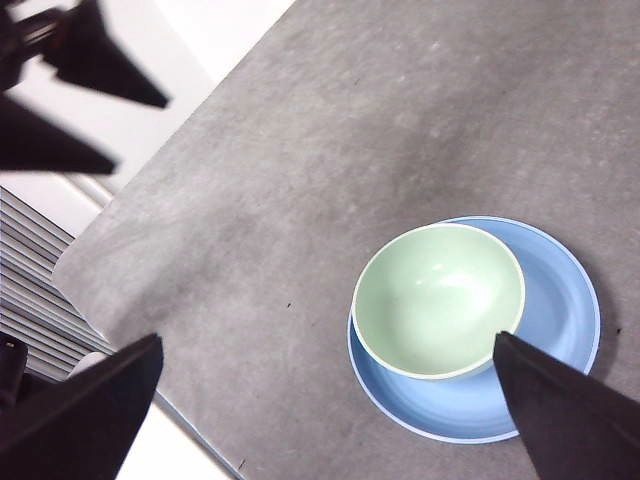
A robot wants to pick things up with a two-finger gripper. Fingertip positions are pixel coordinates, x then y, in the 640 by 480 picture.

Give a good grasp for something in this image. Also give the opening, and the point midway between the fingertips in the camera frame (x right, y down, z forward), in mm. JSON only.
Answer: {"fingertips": [[358, 350], [418, 320]], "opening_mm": 57, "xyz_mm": [50, 82, 379]}

